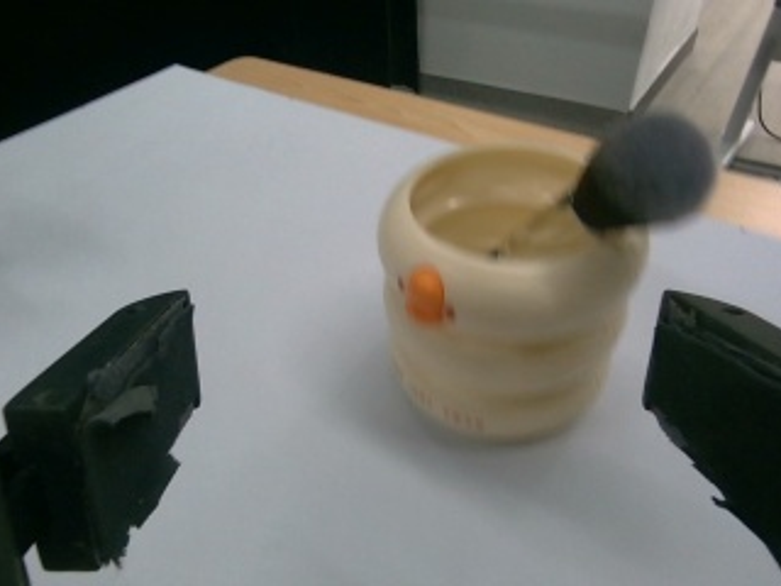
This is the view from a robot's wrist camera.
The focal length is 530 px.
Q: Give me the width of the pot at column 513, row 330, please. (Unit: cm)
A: Around 9.9 cm across.
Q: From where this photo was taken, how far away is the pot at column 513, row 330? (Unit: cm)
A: The camera is 18.5 cm from the pot at column 513, row 330.
